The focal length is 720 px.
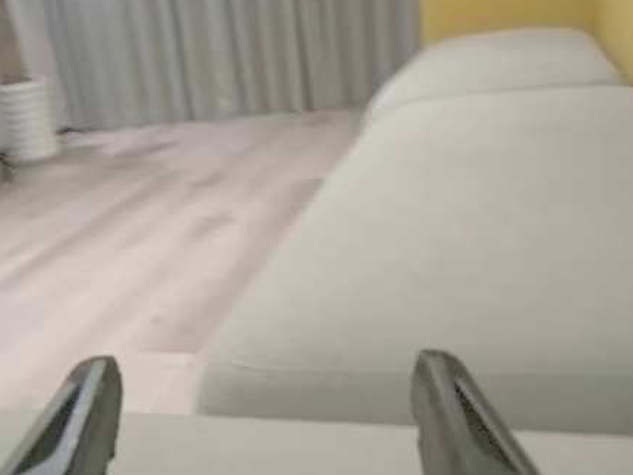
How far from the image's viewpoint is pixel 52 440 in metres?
0.089

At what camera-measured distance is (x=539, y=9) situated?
107.38 inches

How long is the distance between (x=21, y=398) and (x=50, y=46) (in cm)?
325.5

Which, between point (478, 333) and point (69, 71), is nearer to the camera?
point (478, 333)

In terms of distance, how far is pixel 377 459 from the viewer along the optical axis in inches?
15.21

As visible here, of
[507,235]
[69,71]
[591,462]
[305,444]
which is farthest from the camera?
[69,71]

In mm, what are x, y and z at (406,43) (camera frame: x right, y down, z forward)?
(430, -933, 3690)

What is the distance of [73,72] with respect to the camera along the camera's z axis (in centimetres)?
408.4

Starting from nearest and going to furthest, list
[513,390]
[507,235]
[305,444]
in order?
1. [305,444]
2. [513,390]
3. [507,235]

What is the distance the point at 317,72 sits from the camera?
3823 millimetres

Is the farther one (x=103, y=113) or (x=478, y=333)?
(x=103, y=113)

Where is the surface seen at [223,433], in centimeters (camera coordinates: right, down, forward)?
(-5.7, 12.1, 43.3)

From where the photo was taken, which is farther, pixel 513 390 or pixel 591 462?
pixel 513 390

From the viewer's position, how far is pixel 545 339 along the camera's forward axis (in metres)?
0.554

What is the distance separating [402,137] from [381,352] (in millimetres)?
689

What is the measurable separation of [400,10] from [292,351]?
3.289 meters

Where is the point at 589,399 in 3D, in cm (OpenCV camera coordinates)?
(19.5, 11.7, 52.3)

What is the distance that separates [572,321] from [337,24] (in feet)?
10.995

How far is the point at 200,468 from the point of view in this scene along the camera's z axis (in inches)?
15.38

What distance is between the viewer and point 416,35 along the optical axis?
3.670 metres

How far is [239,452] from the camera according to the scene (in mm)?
408

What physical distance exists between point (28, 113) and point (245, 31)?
3.889 feet

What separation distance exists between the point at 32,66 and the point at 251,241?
7.983 ft
